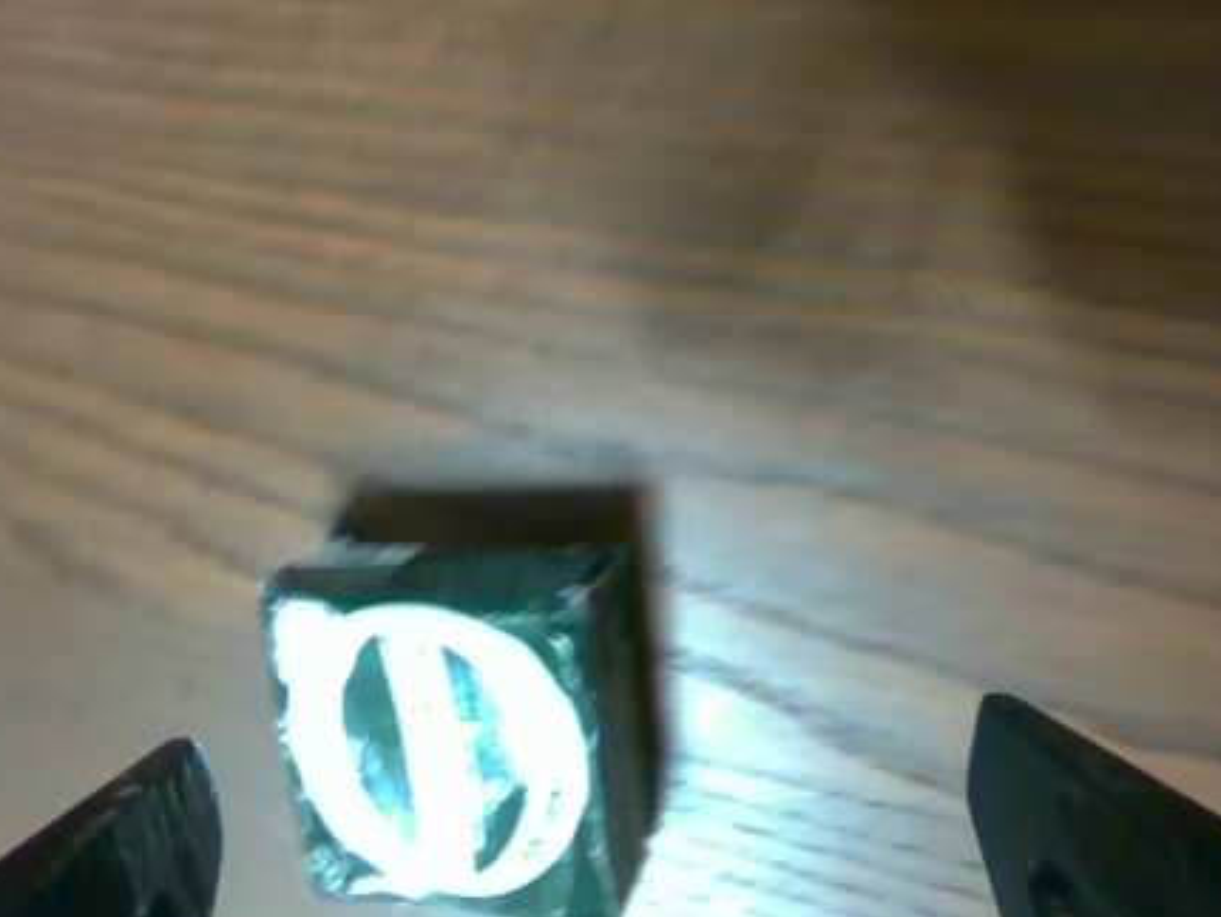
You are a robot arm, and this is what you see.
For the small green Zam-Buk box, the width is 6.5 cm.
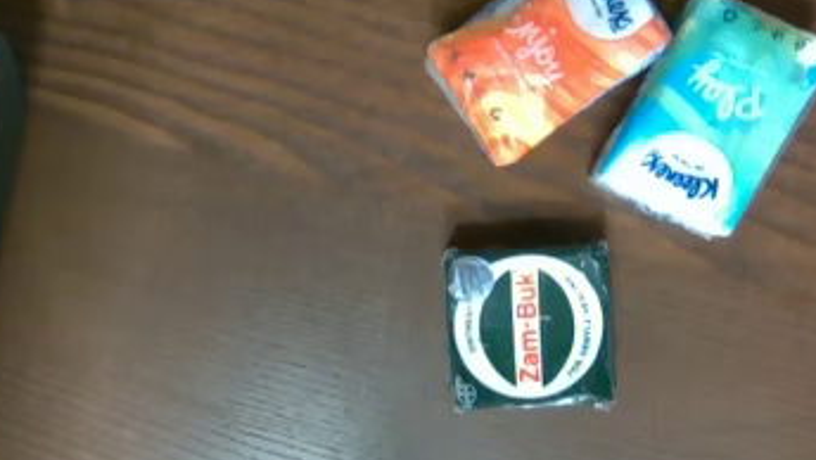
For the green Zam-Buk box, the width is 6.0 cm.
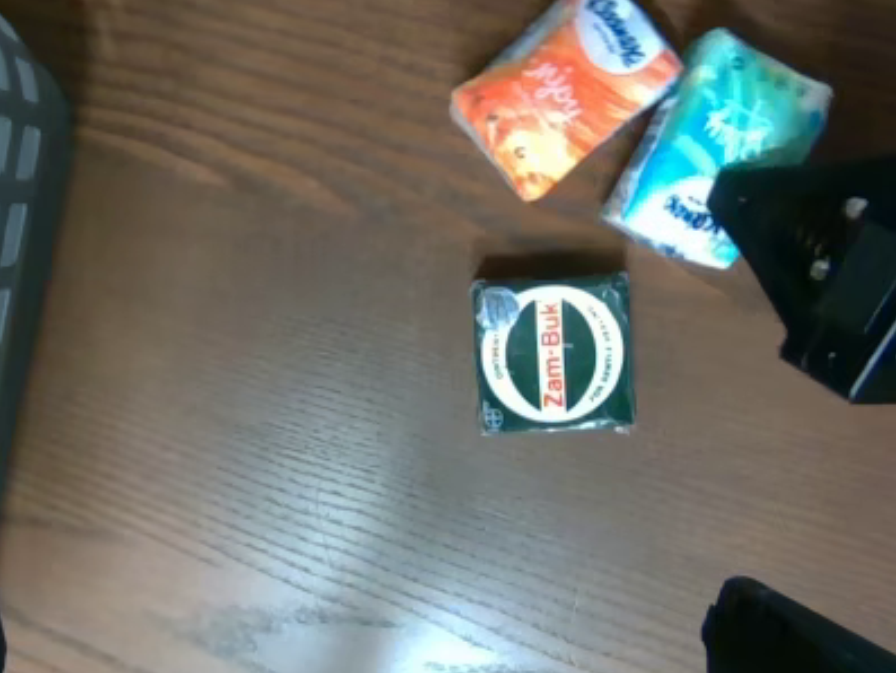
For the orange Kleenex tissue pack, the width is 5.0 cm.
